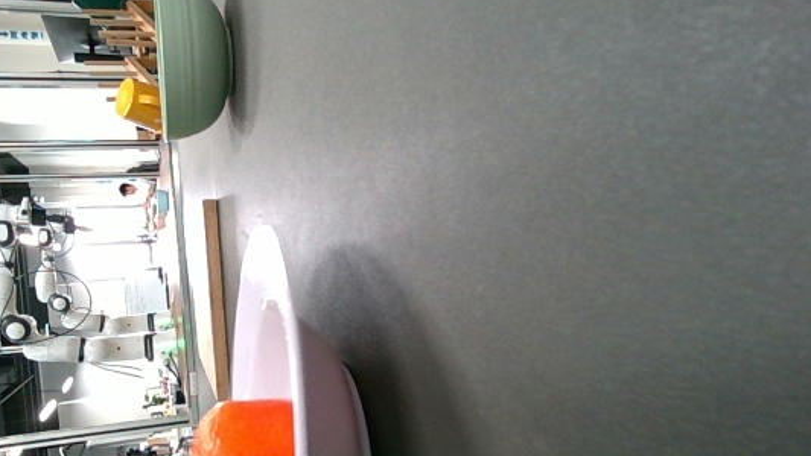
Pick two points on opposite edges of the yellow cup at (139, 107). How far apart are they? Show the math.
True size ~ 6.0 cm
Opposite edges: (135, 122), (147, 86)
Size in pixels = sqrt((147 - 135)**2 + (122 - 86)**2) = 38 px
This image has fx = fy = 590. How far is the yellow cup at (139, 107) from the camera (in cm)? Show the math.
Distance from the camera = focal length * true size / size in pixels = 590 * 6.0 / 38 = 93.2 cm
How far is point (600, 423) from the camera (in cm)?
10.4
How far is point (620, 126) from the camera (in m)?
0.094
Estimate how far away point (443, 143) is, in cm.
15.0
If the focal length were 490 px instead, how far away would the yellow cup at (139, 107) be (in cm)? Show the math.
Distance from the camera = focal length * true size / size in pixels = 490 * 6.0 / 38 = 77.4 cm
